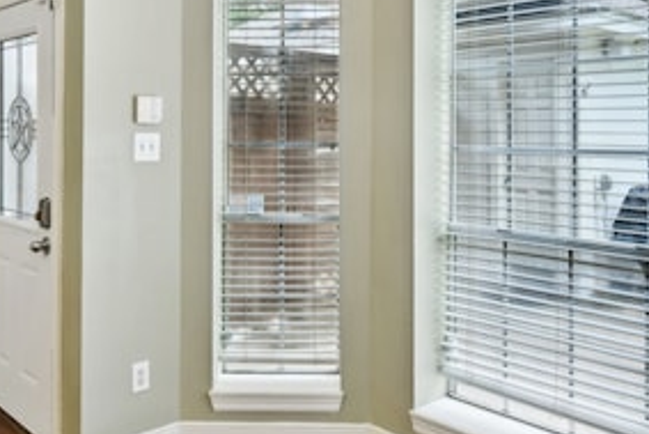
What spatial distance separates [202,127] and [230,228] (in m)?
0.46

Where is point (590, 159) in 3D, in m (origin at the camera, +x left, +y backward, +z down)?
(-0.92, -2.42, -0.20)

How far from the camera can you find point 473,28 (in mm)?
2726

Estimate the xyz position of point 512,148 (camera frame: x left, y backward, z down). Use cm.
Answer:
(-71, -265, -27)

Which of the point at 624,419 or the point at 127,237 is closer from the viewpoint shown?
the point at 624,419

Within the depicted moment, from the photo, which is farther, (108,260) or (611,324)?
(108,260)

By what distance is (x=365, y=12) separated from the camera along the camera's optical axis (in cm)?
293

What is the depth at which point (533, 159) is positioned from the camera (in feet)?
8.52

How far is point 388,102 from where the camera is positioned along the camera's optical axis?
2.93 metres

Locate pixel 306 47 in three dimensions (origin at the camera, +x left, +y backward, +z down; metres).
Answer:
(0.08, -3.01, -0.74)

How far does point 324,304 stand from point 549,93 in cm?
132

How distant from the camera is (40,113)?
123 inches

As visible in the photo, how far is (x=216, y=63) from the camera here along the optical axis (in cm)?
303

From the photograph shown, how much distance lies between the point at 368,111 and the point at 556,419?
1382 millimetres

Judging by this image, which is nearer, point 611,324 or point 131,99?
point 611,324

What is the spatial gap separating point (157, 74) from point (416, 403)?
1.72 metres

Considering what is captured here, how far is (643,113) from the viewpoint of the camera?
7.41 feet

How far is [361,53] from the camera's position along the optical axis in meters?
2.96

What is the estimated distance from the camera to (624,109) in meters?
2.30

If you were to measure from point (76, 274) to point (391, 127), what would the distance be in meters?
1.40

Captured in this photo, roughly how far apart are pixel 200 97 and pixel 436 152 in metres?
1.04
